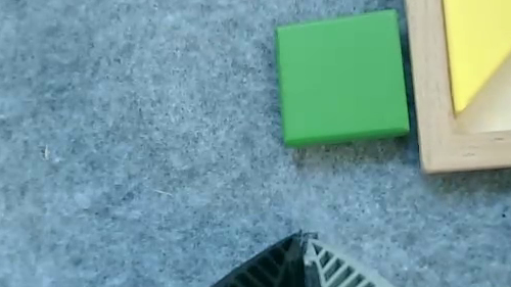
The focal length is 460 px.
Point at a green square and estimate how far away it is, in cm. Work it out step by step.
Pixel: (341, 79)
Edges: (337, 17), (350, 140)
Size in pixels = sqrt((350 - 337)**2 + (140 - 17)**2) = 124 px
True size ~ 3.4 cm
Depth = focal length * true size / size in pixels = 460 * 3.4 / 124 = 12.6 cm
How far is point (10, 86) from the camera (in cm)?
14.7
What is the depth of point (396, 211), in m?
0.128
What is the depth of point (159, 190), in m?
0.138
